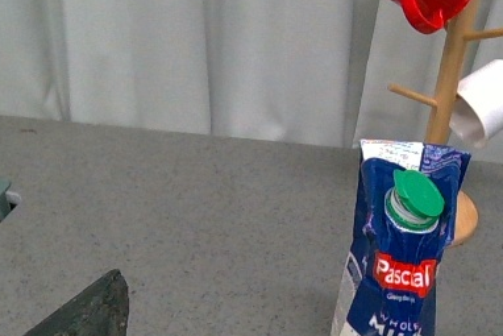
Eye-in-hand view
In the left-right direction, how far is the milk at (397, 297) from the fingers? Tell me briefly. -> For the milk at (397, 297): 4.5 cm to the right.
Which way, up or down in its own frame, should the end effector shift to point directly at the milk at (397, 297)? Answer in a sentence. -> For pointing at the milk at (397, 297), the required vertical shift in the end effector's frame is down.
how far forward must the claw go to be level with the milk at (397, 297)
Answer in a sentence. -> The milk at (397, 297) is 13.9 cm ahead.
